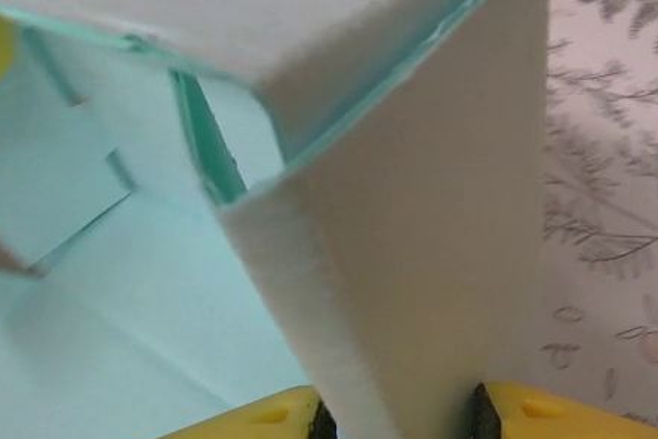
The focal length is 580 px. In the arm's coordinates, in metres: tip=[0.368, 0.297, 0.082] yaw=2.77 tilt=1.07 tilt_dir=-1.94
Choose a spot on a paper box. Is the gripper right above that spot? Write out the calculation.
Paper box: pixel (301, 86)
Spot straight below the gripper: (404, 410)
Error right in the picture ≈ -0.009 m
Error up in the picture ≈ 0.012 m
Picture right, in the arm's axes = (cos(yaw), sin(yaw)) = (cos(2.77), sin(2.77)) = (-0.932, 0.363)
Picture up, in the arm's axes = (-sin(yaw), cos(yaw)) = (-0.363, -0.932)
Move = error right * picture right + error up * picture up = -0.009 * (-0.932, 0.363) + 0.012 * (-0.363, -0.932) = (0.004, -0.014) m
Target = tip + move = (0.368, 0.297) + (0.004, -0.014) = (0.372, 0.283) m
Distance to move = sqrt(0.004^2 + (-0.014)^2) = 0.015 m
Lined up (within 0.02 m)? 0.015 < 0.02, so yes
